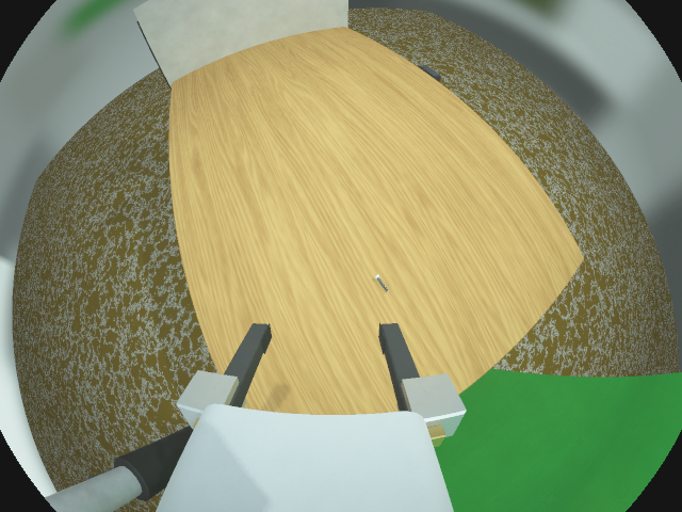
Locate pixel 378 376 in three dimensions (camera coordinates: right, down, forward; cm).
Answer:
(4.4, 13.9, 25.0)

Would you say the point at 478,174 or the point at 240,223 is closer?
the point at 240,223

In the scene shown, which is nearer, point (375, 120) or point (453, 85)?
point (375, 120)

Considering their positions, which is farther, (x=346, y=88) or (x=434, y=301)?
(x=346, y=88)

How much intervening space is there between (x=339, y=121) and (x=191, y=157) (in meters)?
0.285

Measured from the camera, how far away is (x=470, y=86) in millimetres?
1732

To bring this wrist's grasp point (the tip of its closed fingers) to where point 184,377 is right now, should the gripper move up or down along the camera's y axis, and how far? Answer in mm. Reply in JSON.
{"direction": "down", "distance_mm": 567}

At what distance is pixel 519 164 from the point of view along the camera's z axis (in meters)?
0.364

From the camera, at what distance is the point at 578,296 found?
1051 millimetres

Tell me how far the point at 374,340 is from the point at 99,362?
73.46 inches

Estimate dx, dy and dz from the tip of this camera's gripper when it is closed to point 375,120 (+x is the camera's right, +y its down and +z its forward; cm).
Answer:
(7.4, -29.6, 23.7)

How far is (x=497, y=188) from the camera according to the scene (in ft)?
1.114

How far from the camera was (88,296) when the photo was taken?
102.3 cm

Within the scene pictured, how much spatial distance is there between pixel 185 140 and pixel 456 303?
22.20 inches

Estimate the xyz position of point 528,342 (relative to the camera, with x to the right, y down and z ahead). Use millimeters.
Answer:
(1041, 483, 976)

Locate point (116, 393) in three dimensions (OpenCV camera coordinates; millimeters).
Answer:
(-1406, 858, 831)

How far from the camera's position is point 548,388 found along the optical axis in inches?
16.71

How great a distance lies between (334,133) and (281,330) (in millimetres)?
318

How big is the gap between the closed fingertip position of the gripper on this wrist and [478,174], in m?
0.372

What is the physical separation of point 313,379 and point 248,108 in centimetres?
49.8

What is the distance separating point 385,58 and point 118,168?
236.3cm

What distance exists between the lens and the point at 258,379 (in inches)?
9.70

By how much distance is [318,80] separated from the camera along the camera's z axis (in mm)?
432

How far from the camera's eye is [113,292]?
1043 mm

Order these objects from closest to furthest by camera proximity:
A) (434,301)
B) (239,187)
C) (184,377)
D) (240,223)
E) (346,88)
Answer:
1. (434,301)
2. (240,223)
3. (239,187)
4. (346,88)
5. (184,377)

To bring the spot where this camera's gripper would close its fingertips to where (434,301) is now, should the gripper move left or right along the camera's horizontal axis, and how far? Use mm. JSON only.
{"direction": "right", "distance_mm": 127}

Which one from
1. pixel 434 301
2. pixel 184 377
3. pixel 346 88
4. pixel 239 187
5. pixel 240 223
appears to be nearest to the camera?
pixel 434 301
